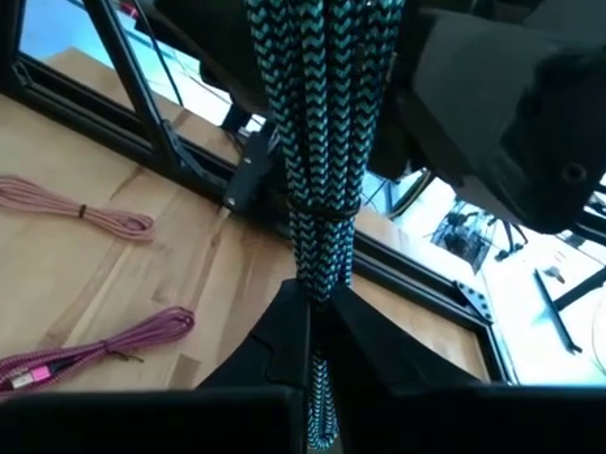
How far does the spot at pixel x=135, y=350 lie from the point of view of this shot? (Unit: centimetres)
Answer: approx. 34.2 cm
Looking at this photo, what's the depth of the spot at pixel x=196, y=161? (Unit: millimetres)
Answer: approx. 550 mm
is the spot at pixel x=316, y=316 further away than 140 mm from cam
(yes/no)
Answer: no
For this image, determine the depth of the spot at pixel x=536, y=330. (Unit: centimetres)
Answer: approx. 263.8 cm
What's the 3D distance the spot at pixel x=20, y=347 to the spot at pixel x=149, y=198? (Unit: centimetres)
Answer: approx. 21.5 cm
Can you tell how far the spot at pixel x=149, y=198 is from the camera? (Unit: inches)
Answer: approx. 18.5 in
